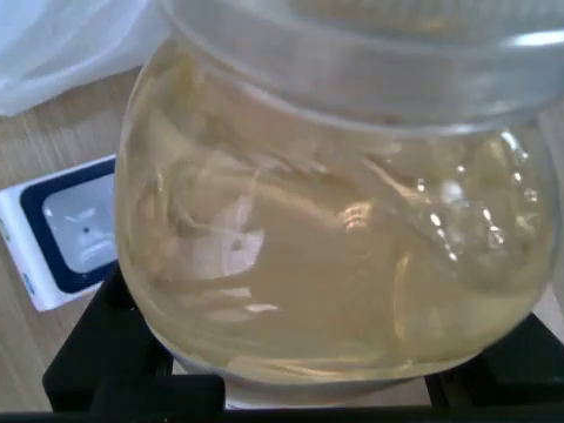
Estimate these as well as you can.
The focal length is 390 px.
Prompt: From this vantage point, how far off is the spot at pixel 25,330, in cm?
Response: About 29.0 cm

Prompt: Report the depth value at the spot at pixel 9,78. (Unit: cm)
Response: About 25.8 cm

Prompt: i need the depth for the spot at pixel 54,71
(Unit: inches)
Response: About 11.0 in

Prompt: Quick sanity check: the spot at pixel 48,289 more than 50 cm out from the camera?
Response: No

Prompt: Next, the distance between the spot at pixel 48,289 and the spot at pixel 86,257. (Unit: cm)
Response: About 3.3 cm

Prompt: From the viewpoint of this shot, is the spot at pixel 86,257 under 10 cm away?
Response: No

